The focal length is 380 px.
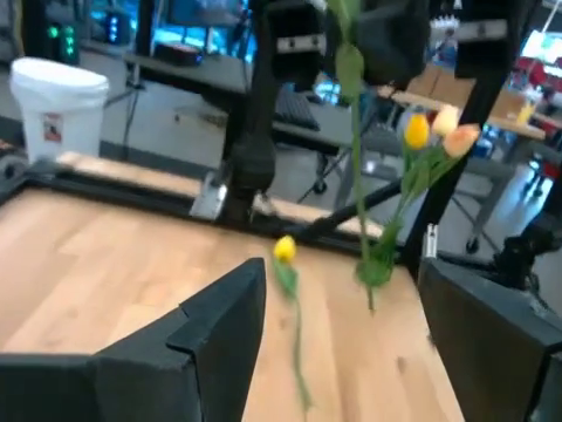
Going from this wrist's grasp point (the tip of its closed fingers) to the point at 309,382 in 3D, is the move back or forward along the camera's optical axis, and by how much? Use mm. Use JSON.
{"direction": "forward", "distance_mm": 362}

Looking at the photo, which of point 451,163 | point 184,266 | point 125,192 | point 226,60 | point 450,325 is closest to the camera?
point 450,325

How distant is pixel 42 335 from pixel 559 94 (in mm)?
5080

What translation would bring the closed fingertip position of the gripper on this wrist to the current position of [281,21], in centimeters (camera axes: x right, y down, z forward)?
(-1.7, -17.5, 20.3)

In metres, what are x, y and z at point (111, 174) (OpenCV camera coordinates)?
(-0.345, -0.075, 0.801)

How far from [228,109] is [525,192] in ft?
15.155

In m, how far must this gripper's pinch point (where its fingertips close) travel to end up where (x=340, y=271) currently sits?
0.610

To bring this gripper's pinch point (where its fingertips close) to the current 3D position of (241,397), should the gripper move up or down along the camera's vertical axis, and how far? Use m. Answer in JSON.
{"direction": "down", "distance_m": 0.022}

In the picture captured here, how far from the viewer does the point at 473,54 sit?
262mm

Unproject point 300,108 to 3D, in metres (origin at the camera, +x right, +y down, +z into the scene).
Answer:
(0.076, -0.388, 1.442)

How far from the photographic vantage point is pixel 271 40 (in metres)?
0.319

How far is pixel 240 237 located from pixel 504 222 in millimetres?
3766

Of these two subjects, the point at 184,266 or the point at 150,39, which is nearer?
the point at 184,266

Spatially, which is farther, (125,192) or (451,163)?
(125,192)

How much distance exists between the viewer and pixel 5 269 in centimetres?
52.3

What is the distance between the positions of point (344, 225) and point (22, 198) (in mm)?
608

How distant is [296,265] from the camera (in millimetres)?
691

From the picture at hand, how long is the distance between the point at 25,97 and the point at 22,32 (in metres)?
0.999

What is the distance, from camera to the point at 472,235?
310.1cm

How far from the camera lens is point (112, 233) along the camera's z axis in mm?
646

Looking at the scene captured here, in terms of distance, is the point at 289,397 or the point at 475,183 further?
the point at 475,183

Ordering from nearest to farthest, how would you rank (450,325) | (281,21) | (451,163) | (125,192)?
(450,325) → (281,21) → (451,163) → (125,192)

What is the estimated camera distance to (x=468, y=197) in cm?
300.4

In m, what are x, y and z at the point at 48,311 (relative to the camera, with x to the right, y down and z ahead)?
(-0.283, 0.122, 0.479)

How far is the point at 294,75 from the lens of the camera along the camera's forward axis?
322 millimetres

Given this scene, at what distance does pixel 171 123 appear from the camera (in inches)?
154.02

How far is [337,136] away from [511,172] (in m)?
2.046
